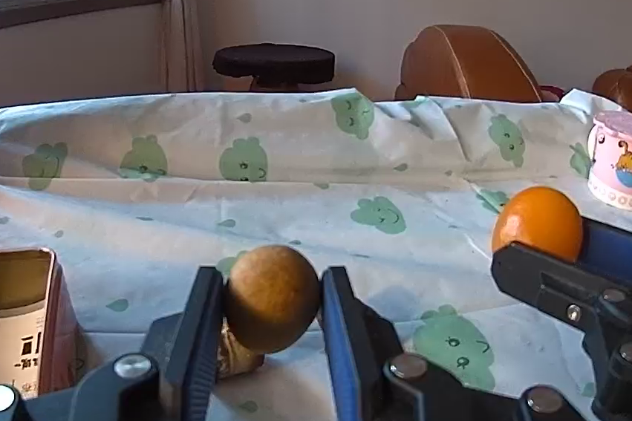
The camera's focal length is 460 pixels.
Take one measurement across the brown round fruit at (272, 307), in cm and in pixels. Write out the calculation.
Real span ≈ 2.9 cm
Endpoints: (272, 245), (272, 353)
Apparent span = 353 - 245 = 108 px
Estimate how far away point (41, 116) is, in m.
0.415
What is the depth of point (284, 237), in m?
0.331
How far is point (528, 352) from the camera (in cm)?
21.1
